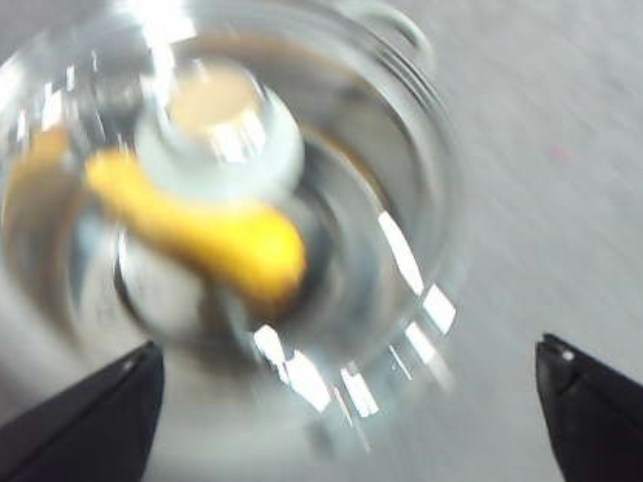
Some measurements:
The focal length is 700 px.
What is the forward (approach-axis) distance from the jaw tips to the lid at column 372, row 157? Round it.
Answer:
About 29 cm
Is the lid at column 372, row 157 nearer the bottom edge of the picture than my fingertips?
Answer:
No
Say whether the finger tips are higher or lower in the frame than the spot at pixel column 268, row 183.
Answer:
Lower
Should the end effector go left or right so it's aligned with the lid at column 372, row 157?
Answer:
Right
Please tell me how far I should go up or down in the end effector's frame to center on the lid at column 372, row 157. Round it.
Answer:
Down by 4 cm
